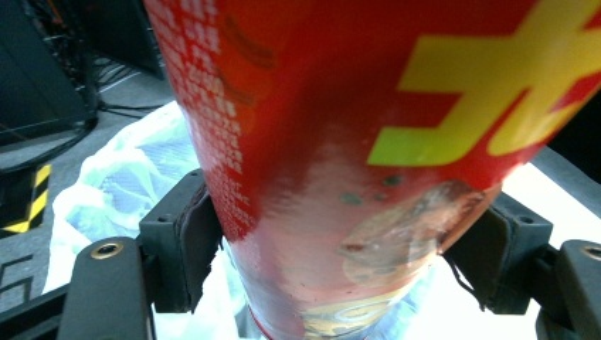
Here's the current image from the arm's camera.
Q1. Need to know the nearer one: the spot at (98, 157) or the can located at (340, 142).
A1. can located at (340, 142)

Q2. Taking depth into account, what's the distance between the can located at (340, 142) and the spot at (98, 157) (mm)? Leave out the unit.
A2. 219

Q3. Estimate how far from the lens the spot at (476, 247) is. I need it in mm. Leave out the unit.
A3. 83

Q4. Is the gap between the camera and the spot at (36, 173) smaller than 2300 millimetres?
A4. Yes

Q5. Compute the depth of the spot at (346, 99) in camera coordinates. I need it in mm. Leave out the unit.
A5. 37

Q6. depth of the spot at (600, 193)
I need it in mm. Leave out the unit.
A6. 841

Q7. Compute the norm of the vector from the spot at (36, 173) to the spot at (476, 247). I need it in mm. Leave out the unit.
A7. 1676

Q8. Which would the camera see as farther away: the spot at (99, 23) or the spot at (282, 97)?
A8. spot at (99, 23)

